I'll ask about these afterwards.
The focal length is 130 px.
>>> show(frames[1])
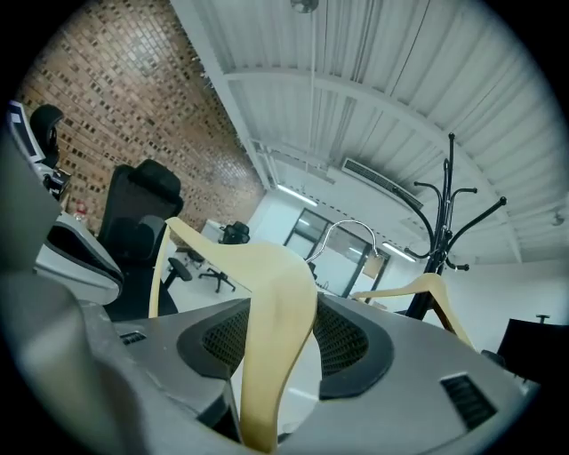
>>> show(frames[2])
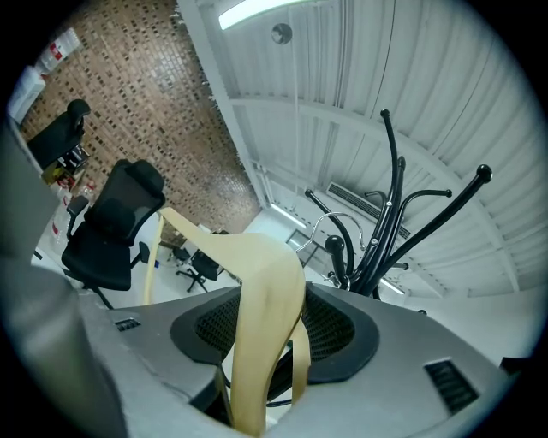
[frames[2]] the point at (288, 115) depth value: 216 centimeters
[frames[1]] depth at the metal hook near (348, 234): 606 centimeters
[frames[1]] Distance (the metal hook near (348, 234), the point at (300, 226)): 230 centimeters
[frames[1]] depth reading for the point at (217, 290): 251 centimeters
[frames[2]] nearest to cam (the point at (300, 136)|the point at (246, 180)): the point at (300, 136)
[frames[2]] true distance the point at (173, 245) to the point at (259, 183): 367 centimeters
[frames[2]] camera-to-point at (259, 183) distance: 502 centimeters
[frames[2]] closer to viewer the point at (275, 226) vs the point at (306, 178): the point at (306, 178)
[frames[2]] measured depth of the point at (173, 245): 322 centimeters
